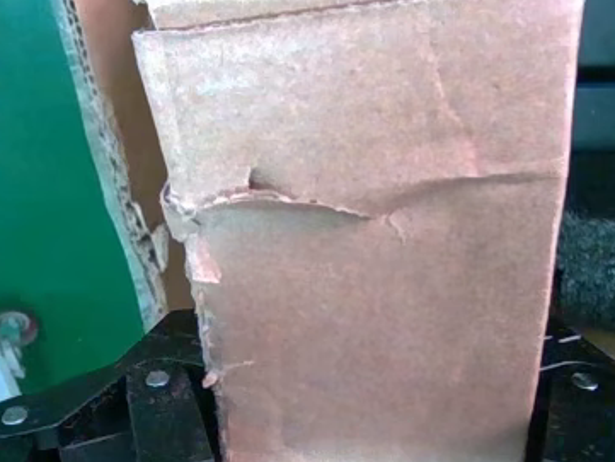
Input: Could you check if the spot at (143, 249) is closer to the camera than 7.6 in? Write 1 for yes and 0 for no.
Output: 0
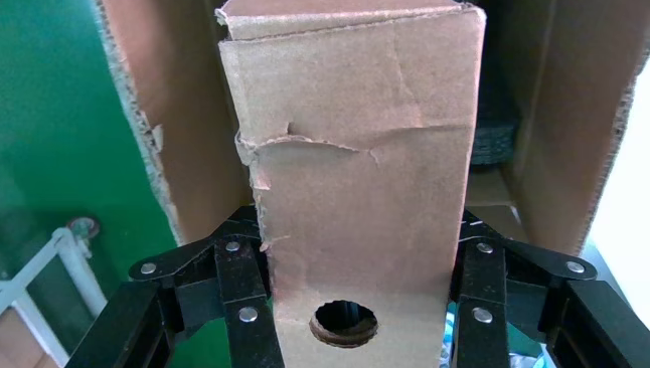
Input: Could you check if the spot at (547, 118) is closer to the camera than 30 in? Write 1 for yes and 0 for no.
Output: 1
